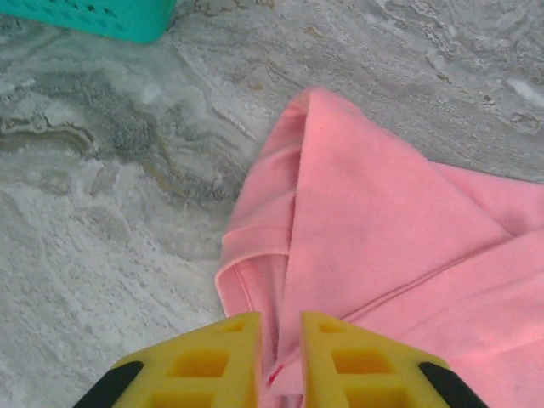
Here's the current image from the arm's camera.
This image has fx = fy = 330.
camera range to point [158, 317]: 17 cm
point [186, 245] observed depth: 18 cm
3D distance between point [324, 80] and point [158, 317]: 18 cm
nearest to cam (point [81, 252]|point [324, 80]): point [81, 252]
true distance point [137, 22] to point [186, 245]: 13 cm
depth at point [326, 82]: 22 cm
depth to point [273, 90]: 22 cm
